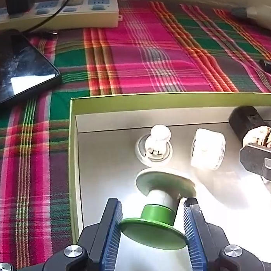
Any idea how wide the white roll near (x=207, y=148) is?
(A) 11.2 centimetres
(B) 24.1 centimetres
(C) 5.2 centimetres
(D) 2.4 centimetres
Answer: (D) 2.4 centimetres
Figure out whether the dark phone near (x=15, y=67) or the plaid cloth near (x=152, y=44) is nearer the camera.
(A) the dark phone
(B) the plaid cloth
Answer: (A) the dark phone
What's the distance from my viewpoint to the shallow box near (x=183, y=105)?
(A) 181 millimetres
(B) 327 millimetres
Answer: (A) 181 millimetres
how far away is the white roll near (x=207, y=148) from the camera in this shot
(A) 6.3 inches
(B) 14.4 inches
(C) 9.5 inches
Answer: (A) 6.3 inches
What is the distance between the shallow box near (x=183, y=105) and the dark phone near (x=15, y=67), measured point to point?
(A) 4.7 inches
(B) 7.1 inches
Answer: (B) 7.1 inches
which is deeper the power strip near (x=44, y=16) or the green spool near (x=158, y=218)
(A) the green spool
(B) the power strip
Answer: (B) the power strip
